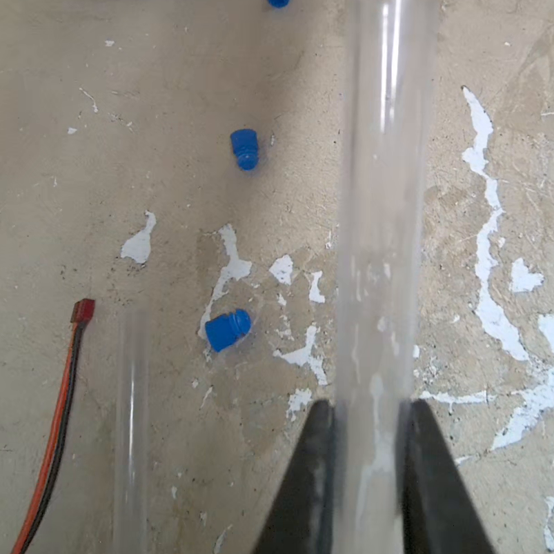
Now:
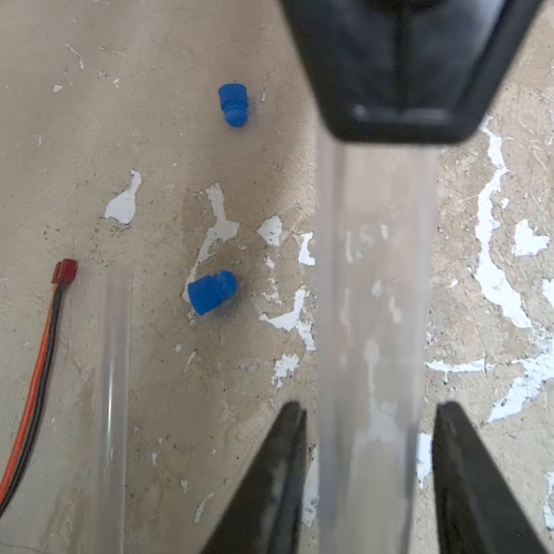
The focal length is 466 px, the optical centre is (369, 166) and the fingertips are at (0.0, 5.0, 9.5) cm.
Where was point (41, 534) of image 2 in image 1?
out of view
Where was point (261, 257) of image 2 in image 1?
[273, 295]
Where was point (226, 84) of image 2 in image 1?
[238, 129]
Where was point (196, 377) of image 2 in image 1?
[213, 412]
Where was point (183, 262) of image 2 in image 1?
[198, 300]
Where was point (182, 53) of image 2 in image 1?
[193, 98]
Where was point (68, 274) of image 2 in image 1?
[86, 313]
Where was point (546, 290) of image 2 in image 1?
[541, 324]
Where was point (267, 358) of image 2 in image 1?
[281, 393]
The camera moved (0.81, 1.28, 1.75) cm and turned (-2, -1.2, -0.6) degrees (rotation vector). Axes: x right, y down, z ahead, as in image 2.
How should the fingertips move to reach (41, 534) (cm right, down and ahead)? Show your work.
Match in image 1: out of view, so can't triangulate
Estimated depth ≈ 21.9 cm
Right of the camera ≈ -15.5 cm
Down from the camera ≈ 16.3 cm
From the fingertips = (right, down, depth) - fingertips = (-15.5, 16.3, 21.9) - (0.0, 5.0, 9.5) = (-15.5, 11.3, 12.4) cm
Would closing now pinch that exact spot? no
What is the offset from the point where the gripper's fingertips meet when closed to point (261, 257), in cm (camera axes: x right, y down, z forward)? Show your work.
Match in image 1: (273, 295)
Lens distortion: small
Corrected for the turn = (273, 295) rotated by (2, 1.2, 0.6) degrees = (283, 276)
Parallax in x = 283 - 261 = 22 px
Pixels from centre = 283 - 369 = -86 px
Depth = (focal length * move right - pixels from centre * move ahead) / parallax = (466 * 0.81 - (-86) * 1.75) / 22 = (377.46 - (-150.5)) / 22 = 527.96 / 22 = 24.0 cm
Right of the camera ≈ -5.6 cm
Down from the camera ≈ 4.4 cm
From the fingertips = (right, down, depth) - fingertips = (-5.6, 4.4, 24.0) - (0.0, 5.0, 9.5) = (-5.6, -0.6, 14.5) cm
Would closing now pinch that exact spot? no
